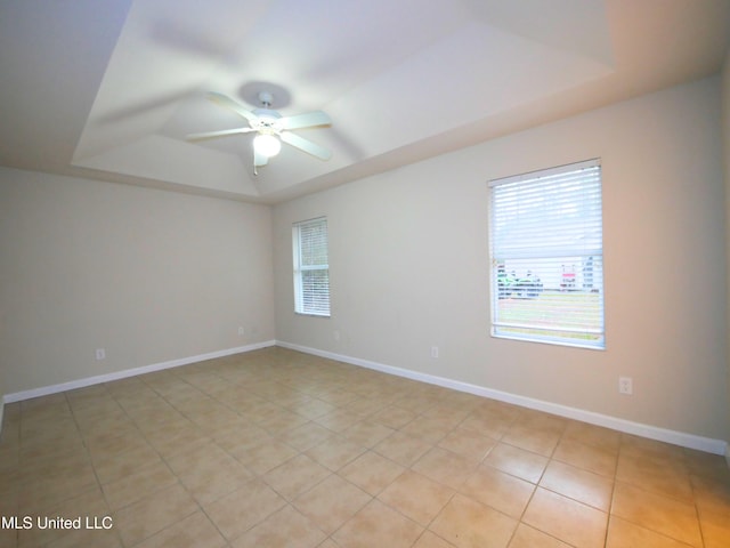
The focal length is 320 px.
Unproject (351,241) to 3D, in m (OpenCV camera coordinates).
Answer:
(-0.17, -0.42, 4.08)

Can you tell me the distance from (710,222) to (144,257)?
5.39 meters

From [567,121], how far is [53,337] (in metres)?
5.36

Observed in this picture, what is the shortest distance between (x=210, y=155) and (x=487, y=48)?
10.9 ft

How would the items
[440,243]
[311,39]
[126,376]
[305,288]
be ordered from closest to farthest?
[311,39]
[440,243]
[126,376]
[305,288]

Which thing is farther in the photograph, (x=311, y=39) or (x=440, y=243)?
(x=440, y=243)

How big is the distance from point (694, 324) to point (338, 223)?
11.4 feet

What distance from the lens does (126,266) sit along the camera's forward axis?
154 inches

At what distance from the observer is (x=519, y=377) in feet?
9.01

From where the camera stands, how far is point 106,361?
12.3 ft

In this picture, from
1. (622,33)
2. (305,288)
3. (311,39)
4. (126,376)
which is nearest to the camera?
(622,33)

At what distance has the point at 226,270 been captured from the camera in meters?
4.81

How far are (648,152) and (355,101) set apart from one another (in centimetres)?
221

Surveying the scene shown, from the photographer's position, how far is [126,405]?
9.87 ft

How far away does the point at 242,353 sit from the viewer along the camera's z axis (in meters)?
4.88

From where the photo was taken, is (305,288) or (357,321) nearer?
(357,321)

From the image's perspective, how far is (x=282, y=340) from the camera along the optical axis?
5.26m

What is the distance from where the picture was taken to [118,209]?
3.86 m

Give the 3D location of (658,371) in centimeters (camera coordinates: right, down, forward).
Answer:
(200, 66, 215)

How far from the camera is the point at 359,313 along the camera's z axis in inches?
159

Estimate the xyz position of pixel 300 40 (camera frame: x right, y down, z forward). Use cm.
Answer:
(-42, -152, 206)

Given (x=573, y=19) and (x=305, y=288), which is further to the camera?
(x=305, y=288)

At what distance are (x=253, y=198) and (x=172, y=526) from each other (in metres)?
4.07
